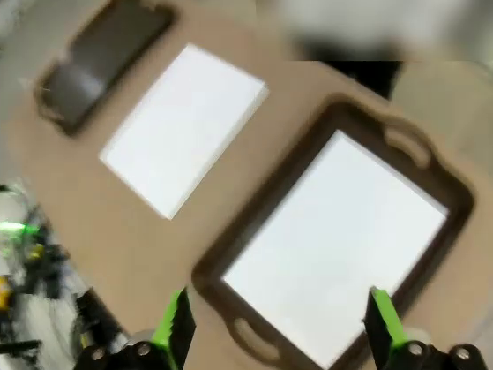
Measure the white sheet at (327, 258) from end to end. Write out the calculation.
Real span ≈ 30.3 cm
Opposite edges: (275, 326), (396, 171)
Apparent span = √((396 - 275)² + (326 - 171)²) = 197 px
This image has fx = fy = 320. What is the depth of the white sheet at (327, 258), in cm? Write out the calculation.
Distance = focal length × real span / apparent span = 320 × 30.3 / 197 = 49.2 cm
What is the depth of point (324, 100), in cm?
52.9
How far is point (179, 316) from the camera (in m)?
0.12
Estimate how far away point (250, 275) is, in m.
0.48
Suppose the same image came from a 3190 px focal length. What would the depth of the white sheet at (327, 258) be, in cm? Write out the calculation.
Distance = focal length × real span / apparent span = 3190 × 30.3 / 197 = 490.6 cm
